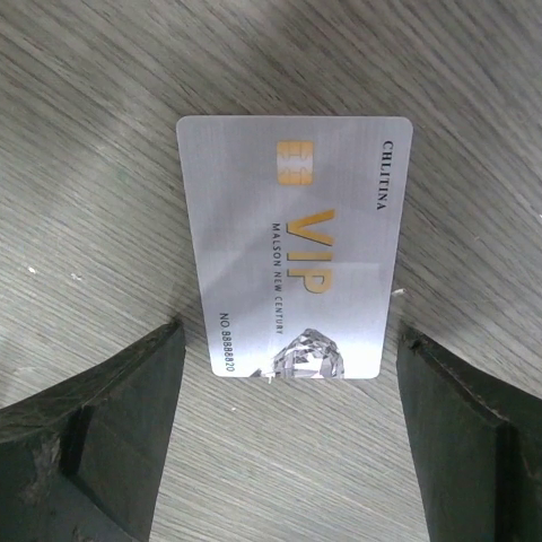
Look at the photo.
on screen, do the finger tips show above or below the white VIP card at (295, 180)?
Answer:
below
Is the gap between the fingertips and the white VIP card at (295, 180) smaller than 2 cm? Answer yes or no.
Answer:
no
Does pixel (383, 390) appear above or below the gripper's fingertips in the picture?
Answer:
below
